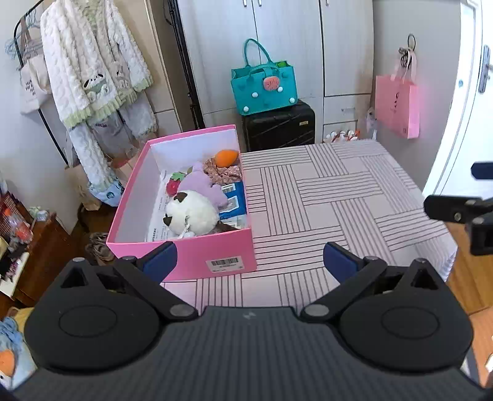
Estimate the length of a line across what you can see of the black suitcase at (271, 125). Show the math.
Real size ~ 36.2 cm
Edges: (243, 130), (315, 120)
Size in the image = sqrt((315 - 243)**2 + (130 - 120)**2) = 73 px
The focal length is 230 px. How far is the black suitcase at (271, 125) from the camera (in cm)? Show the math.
Depth = focal length * real size / size in the image = 230 * 36.2 / 73 = 114.1 cm
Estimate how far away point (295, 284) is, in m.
0.320
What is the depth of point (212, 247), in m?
0.285
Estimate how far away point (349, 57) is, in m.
1.064
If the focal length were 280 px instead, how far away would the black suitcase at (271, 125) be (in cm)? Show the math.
Depth = focal length * real size / size in the image = 280 * 36.2 / 73 = 138.8 cm
